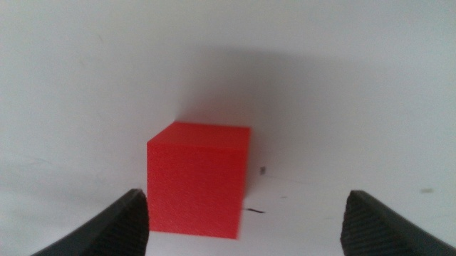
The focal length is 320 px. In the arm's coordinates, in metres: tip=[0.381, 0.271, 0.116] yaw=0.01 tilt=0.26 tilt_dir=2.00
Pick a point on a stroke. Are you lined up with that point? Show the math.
Stroke: pixel (254, 210)
Where the gripper would land: (251, 167)
Gap right in the image: about 0.002 m
Gap up in the image: about -0.029 m
Image right, in the arm's axes = (cos(yaw), sin(yaw)) = (cos(0.01), sin(0.01)) = (1.000, 0.010)
Image up, in the arm's axes = (-sin(yaw), cos(yaw)) = (-0.010, 1.000)
Move = gap right * image right + gap up * image up = 0.002 * (1.000, 0.010) + (-0.029) * (-0.010, 1.000) = (0.002, -0.029) m
New position = tip + move = (0.381, 0.271) + (0.002, -0.029) = (0.383, 0.242) m
Distance to move = sqrt(0.002^2 + (-0.029)^2) = 0.029 m
Lined up (within 0.02 m)? 0.029 >= 0.02, so no
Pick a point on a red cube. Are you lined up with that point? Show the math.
Red cube: pixel (198, 177)
Where the gripper would land: (251, 167)
Gap right in the image: about -0.023 m
Gap up in the image: about 0.005 m, ignoring height (the point only appears below the landing spot because of the viewpoint)
Image right, in the arm's axes = (cos(yaw), sin(yaw)) = (cos(0.01), sin(0.01)) = (1.000, 0.010)
Image up, in the arm's axes = (-sin(yaw), cos(yaw)) = (-0.010, 1.000)
Move = gap right * image right + gap up * image up = -0.023 * (1.000, 0.010) + 0.005 * (-0.010, 1.000) = (-0.023, 0.005) m
New position = tip + move = (0.381, 0.271) + (-0.023, 0.005) = (0.358, 0.276) m
Distance to move = sqrt((-0.023)^2 + 0.005^2) = 0.024 m
Lined up (within 0.02 m)? 0.024 >= 0.02, so no
